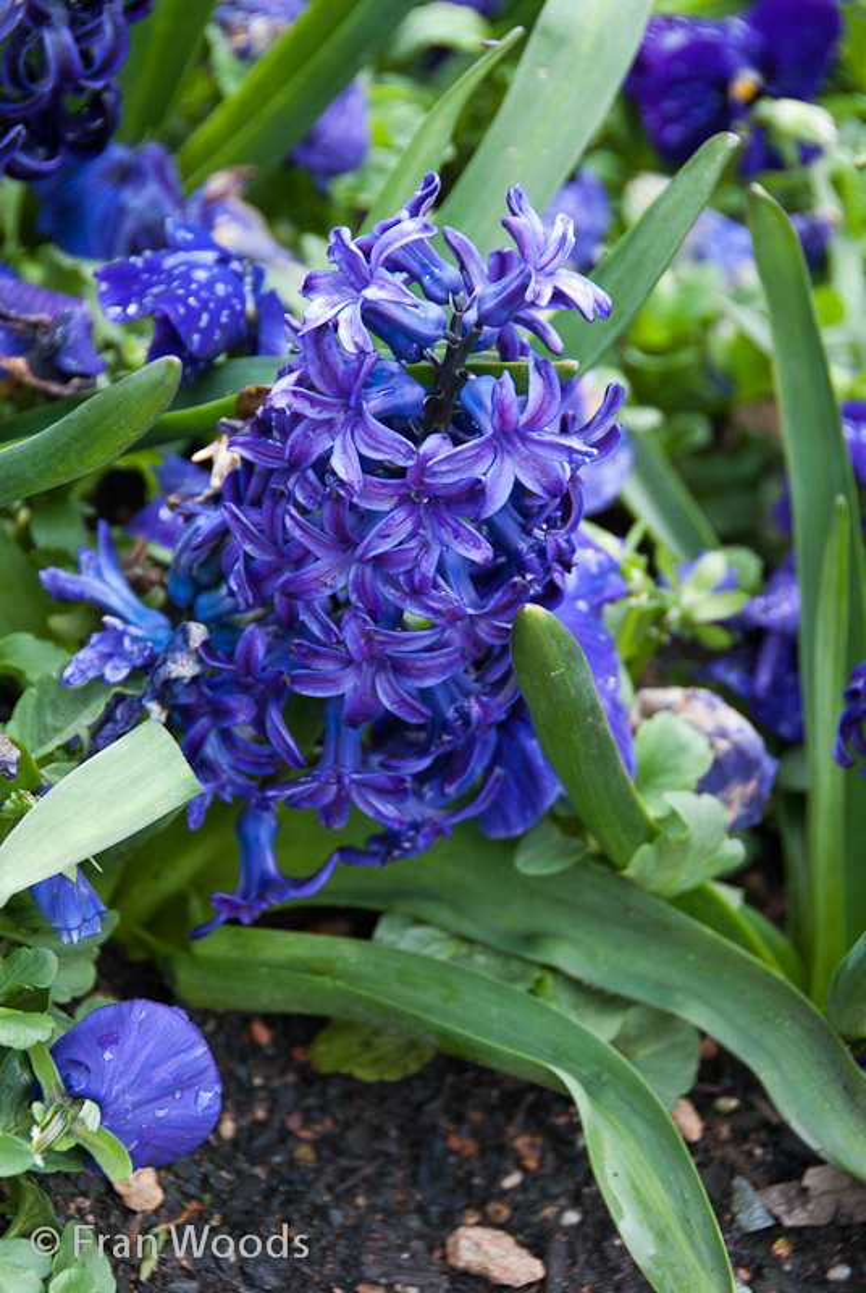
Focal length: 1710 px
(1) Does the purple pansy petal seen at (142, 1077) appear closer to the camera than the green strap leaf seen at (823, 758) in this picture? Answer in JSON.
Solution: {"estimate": true}
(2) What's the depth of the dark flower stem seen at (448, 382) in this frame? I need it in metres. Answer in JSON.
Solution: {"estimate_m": 0.307}
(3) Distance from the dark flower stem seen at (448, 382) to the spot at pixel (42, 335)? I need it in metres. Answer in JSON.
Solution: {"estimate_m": 0.114}
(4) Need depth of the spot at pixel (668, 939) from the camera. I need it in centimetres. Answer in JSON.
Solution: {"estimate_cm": 36.7}
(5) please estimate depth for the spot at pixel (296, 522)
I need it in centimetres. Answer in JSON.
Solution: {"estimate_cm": 30.0}
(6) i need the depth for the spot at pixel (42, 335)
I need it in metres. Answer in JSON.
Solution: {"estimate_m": 0.375}
